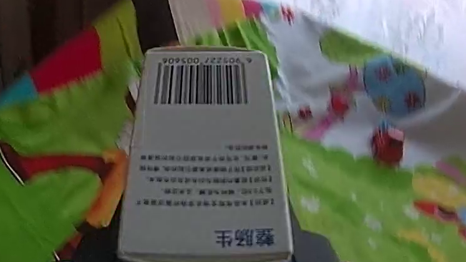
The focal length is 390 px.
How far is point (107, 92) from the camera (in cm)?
33.0
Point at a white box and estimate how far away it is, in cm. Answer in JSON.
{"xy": [206, 224], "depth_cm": 8.7}
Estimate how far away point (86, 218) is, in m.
0.275
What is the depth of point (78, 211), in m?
0.276
